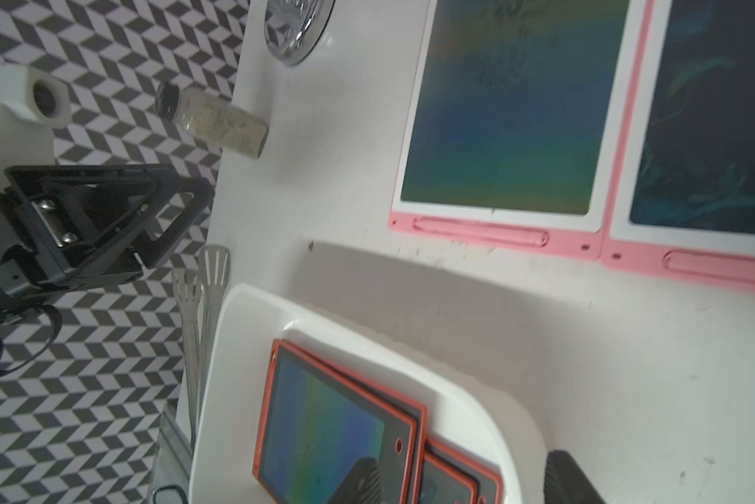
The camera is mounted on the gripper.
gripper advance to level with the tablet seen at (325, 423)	16.4 cm
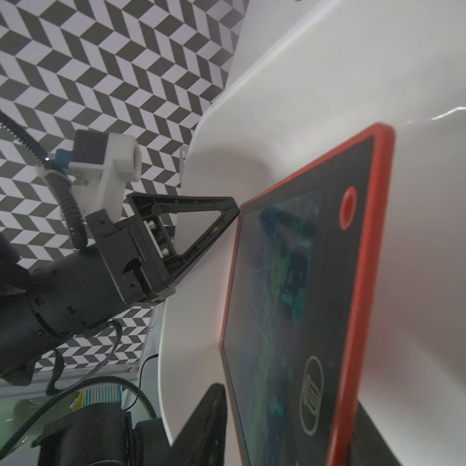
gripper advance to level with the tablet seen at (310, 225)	2.5 cm
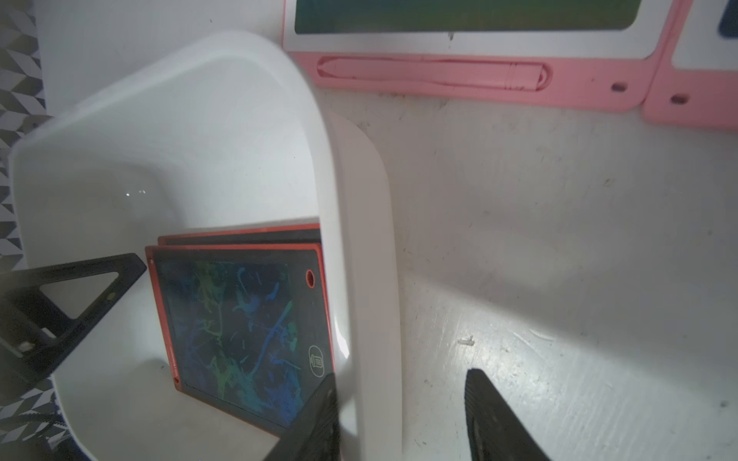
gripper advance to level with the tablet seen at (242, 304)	7.3 cm
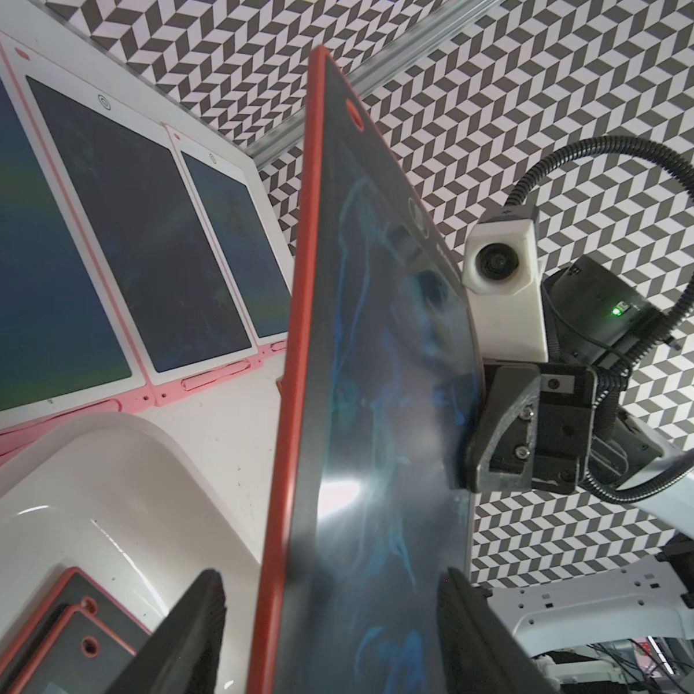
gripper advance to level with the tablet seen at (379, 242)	6.6 cm
